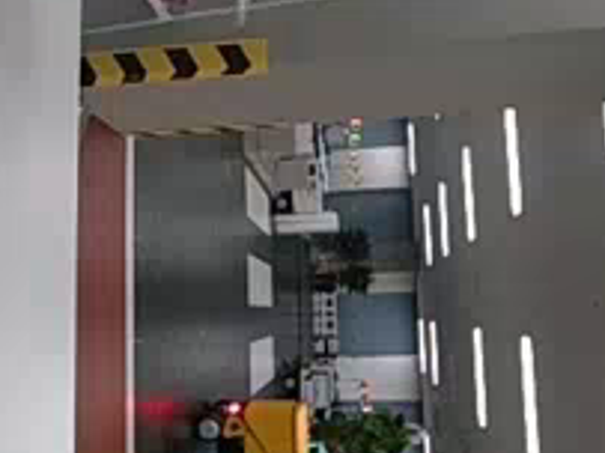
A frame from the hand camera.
1. What distance is pixel (412, 105) from the camera at?
A) 5.96 metres
B) 12.61 metres
C) 26.70 metres
D) 2.82 metres
D
2. Identify the one closer to the camera: pixel (219, 233) or pixel (499, 272).
A) pixel (219, 233)
B) pixel (499, 272)
A
3. How much distance separates the camera from pixel (311, 19)?
A) 2.24 metres
B) 4.00 metres
C) 7.12 metres
D) 1.26 metres
A
4. Farther one, pixel (31, 269) or pixel (126, 421)?
A) pixel (31, 269)
B) pixel (126, 421)
B
5. depth from camera for pixel (22, 204)
A) 0.33 metres
B) 0.49 metres
B
